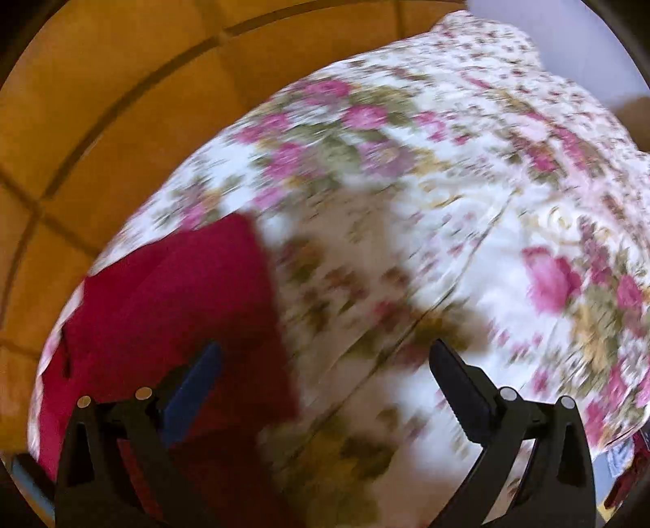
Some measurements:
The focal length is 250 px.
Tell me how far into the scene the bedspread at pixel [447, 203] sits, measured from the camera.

approx. 16.8 cm

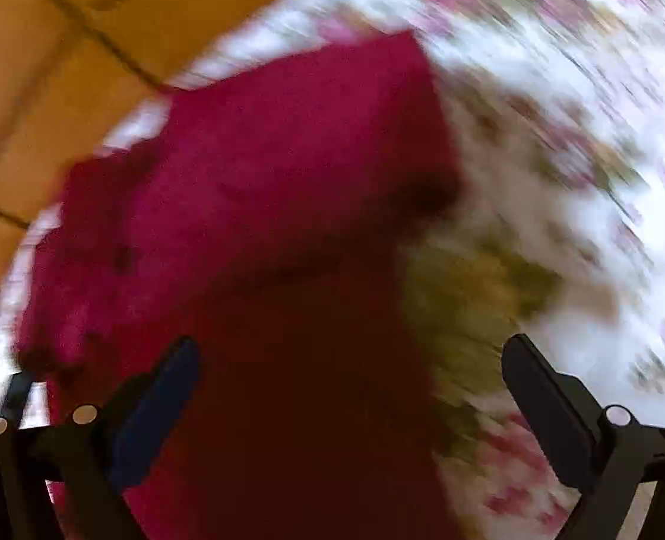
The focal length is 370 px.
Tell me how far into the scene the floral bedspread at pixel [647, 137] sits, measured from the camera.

approx. 14.1 cm

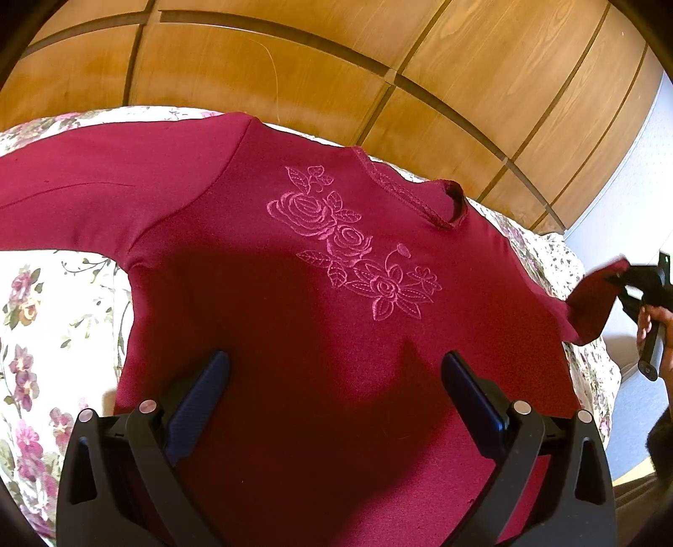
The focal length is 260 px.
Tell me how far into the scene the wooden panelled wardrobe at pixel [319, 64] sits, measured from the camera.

approx. 26.9 cm

